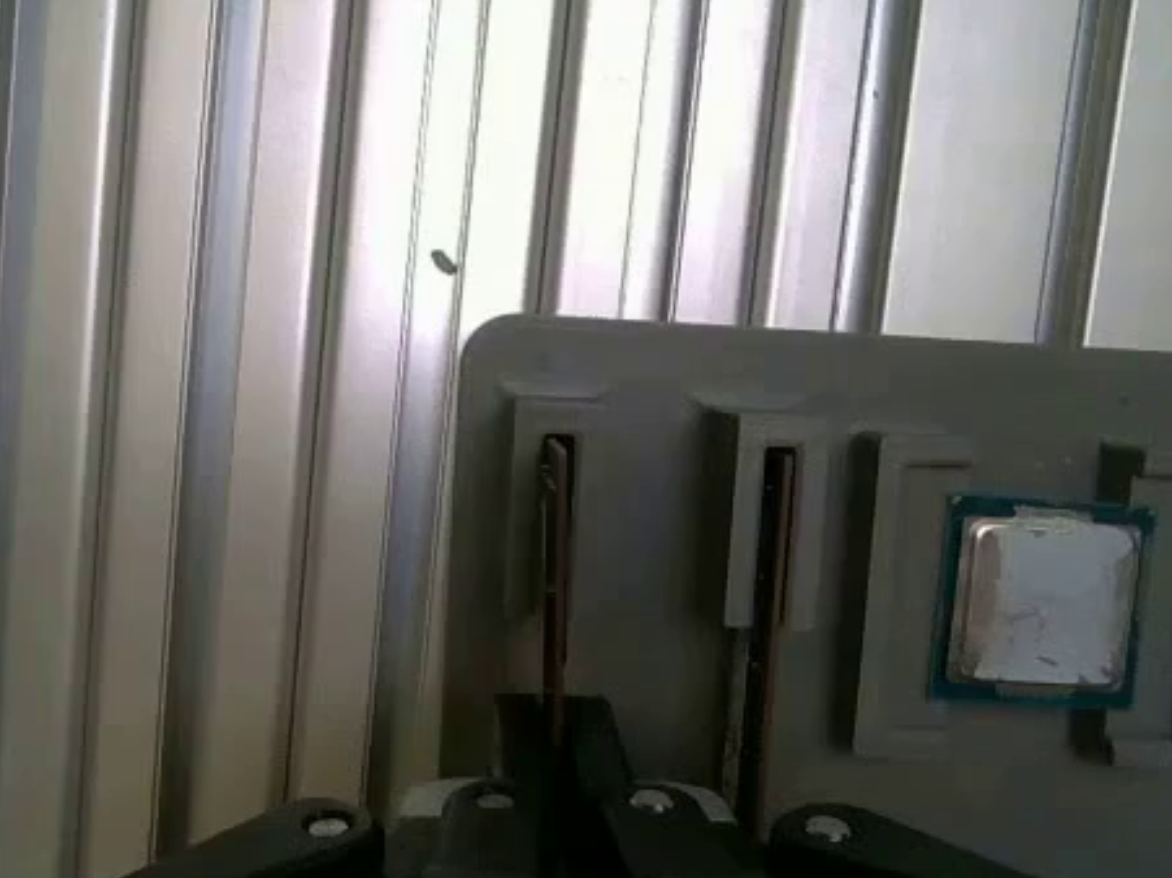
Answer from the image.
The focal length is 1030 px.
* **camera depth of the square silver chip:** 17.7 cm
* **range to the grey parts tray:** 16.9 cm
* **the square silver chip width:** 3.2 cm
